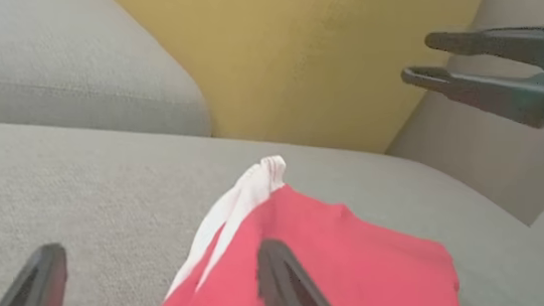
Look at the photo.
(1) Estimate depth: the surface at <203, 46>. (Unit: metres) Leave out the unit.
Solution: 0.773
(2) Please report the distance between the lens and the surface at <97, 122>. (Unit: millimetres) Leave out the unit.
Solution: 550
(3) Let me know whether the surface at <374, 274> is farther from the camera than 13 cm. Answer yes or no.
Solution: yes
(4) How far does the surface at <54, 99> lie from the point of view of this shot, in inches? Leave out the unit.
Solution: 20.2
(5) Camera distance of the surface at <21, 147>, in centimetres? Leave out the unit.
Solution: 31.3
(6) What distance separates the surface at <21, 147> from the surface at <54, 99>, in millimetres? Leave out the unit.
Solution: 217
